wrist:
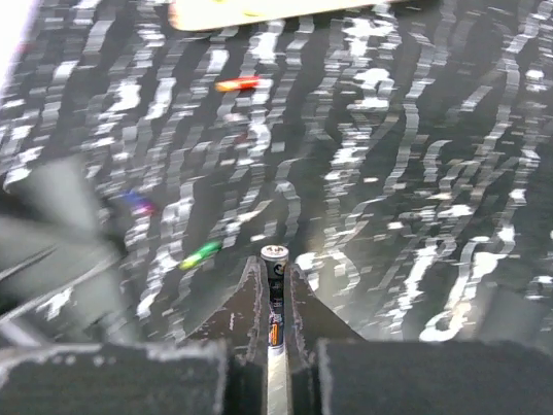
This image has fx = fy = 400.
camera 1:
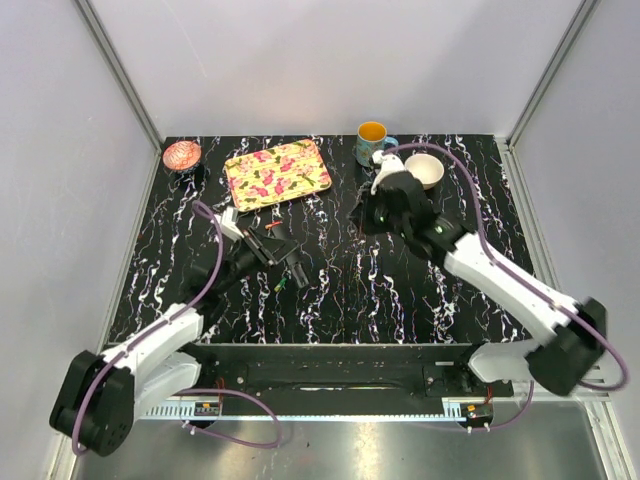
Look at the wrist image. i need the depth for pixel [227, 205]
43.2 cm
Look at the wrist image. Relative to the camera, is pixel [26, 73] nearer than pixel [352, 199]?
No
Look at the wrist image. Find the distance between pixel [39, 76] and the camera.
58.1 cm
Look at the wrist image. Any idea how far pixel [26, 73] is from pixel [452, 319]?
64.2 cm
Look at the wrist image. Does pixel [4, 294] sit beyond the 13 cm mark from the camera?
Yes
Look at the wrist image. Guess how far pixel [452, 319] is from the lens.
33.2 cm
